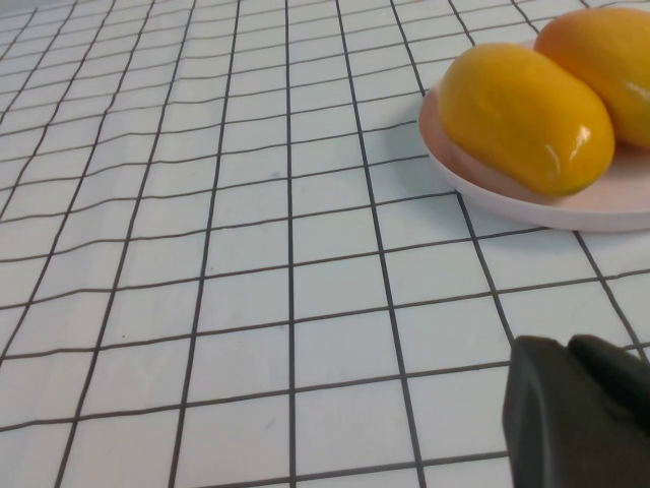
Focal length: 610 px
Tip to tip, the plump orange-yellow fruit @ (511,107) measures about 0.100m.
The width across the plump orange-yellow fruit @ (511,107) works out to 0.059m.
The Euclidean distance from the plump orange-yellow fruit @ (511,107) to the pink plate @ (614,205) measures 0.073m.
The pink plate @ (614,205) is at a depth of 0.310m.
